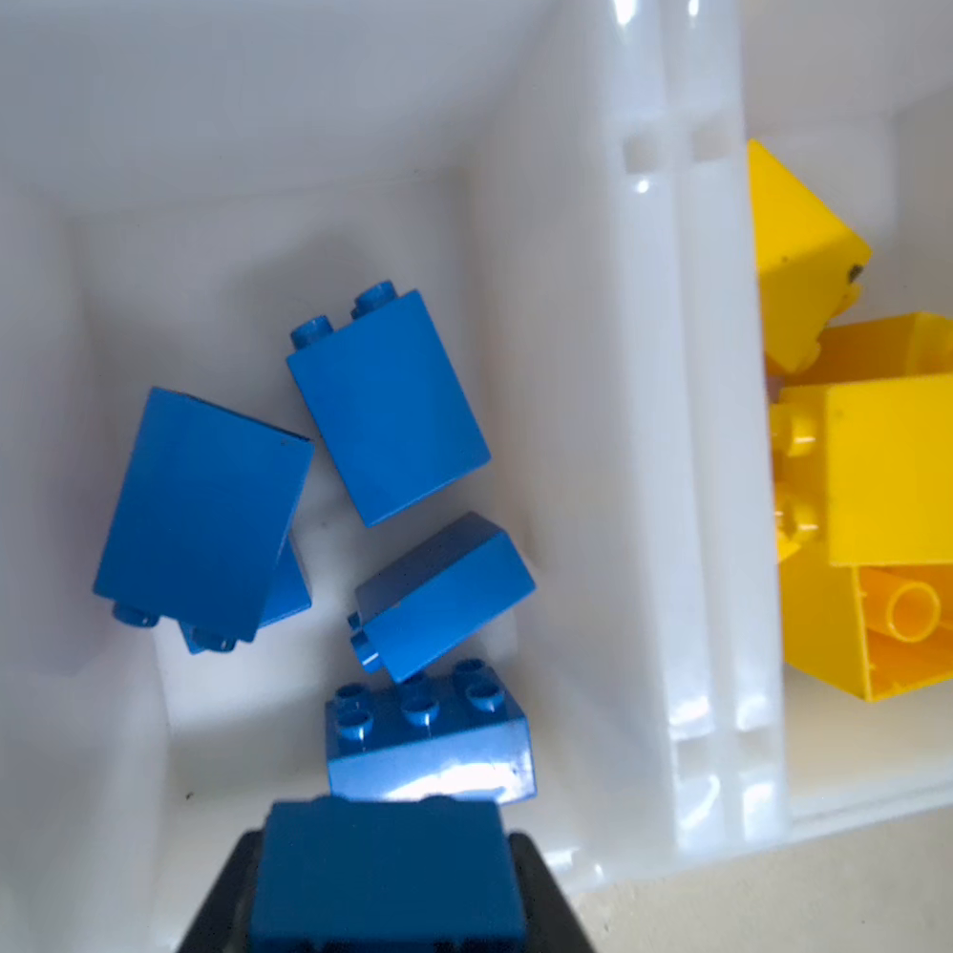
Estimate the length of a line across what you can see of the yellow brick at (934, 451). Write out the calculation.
Actual size ≈ 3.1 cm
Endpoints: (932, 376), (937, 563)
Size in the image = √((937 - 932)² + (563 - 376)²) = 187 px
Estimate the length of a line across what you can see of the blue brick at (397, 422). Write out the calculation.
Actual size ≈ 3.8 cm
Endpoints: (350, 323), (431, 492)
Size in the image = √((431 - 350)² + (492 - 323)²) = 187 px
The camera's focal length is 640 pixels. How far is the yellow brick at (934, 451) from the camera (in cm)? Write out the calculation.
Distance from the camera = focal length × actual size / size in the image = 640 × 3.1 / 187 = 10.6 cm
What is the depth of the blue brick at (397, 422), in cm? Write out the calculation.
Distance from the camera = focal length × actual size / size in the image = 640 × 3.8 / 187 = 13.0 cm
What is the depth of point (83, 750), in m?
0.121
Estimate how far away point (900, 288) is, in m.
0.181
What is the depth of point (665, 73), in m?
0.092
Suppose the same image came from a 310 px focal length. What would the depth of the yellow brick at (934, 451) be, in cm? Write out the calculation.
Distance from the camera = focal length × actual size / size in the image = 310 × 3.1 / 187 = 5.1 cm
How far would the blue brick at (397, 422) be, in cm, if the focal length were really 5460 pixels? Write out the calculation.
Distance from the camera = focal length × actual size / size in the image = 5460 × 3.8 / 187 = 111.0 cm
